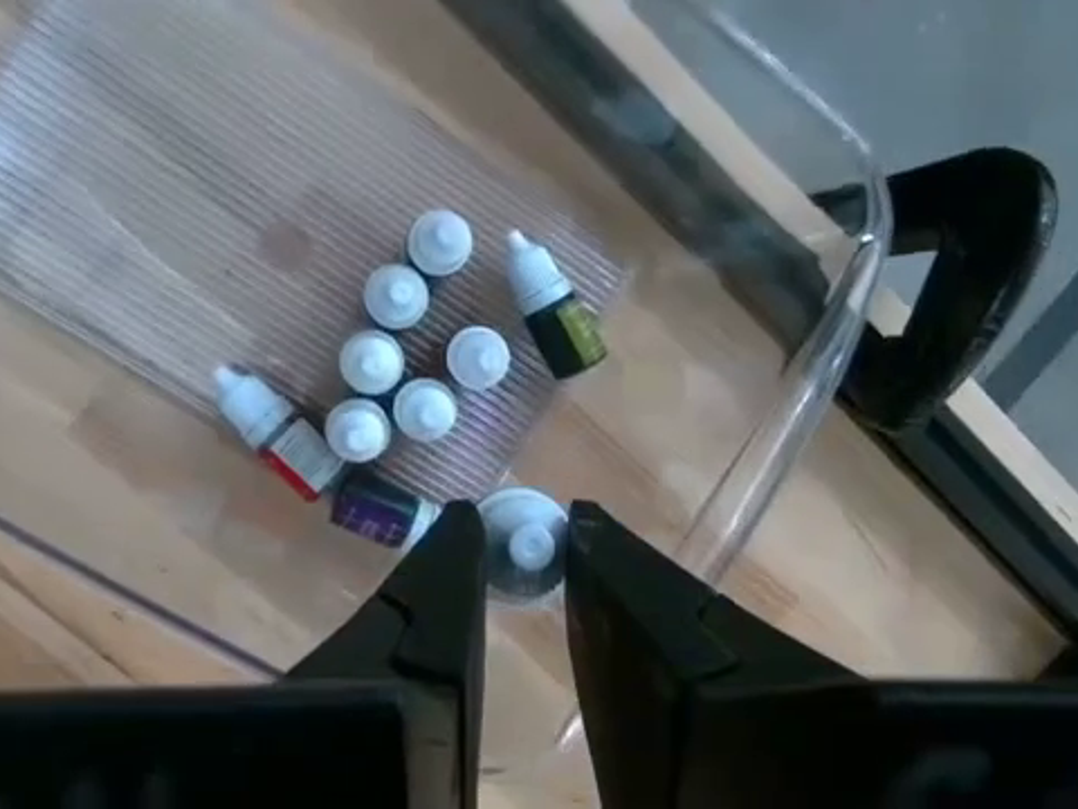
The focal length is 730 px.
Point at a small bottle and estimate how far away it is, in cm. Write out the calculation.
Position in the image: (564, 329)
Edges: (515, 230), (584, 369)
Size in the image = √((584 - 515)² + (369 - 230)²) = 155 px
Actual size ≈ 4.9 cm
Distance from the camera = focal length · actual size / size in the image = 730 · 4.9 / 155 = 23.1 cm
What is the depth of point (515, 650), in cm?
24.9
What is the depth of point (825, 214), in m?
0.247
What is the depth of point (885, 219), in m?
0.250
